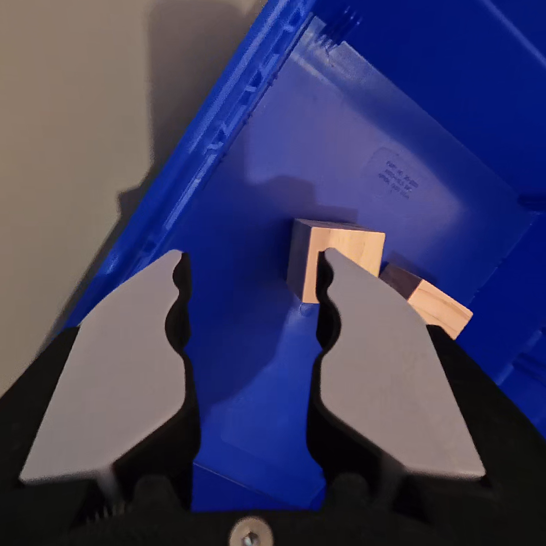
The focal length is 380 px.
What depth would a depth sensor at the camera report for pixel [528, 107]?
173 millimeters, roughly.
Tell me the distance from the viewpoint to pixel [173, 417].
70 millimeters or so.
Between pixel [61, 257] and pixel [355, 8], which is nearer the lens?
Pixel [355, 8], it seems.
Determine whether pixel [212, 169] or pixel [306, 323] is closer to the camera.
I'd say pixel [212, 169].
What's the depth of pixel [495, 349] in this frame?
Estimated at 226 millimeters.
